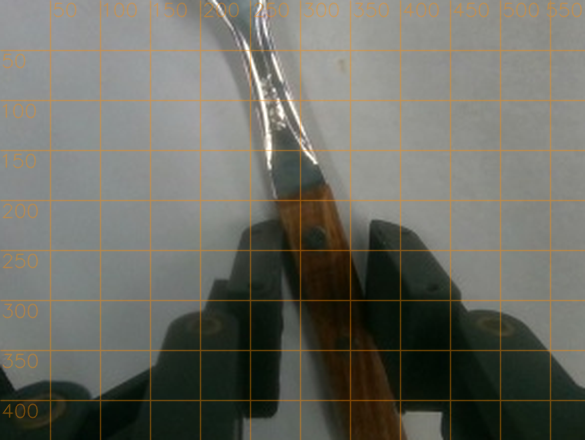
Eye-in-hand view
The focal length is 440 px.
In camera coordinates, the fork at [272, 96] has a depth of 102 millimetres.
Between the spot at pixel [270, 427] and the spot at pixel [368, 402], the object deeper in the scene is the spot at pixel [270, 427].
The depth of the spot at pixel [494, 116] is 111 millimetres.
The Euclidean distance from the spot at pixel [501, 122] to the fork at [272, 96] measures 59 millimetres.
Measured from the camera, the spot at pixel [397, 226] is 102 millimetres away.
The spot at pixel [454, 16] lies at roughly 107 millimetres from the camera.
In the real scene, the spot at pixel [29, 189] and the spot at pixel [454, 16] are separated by 110 millimetres, point to point.
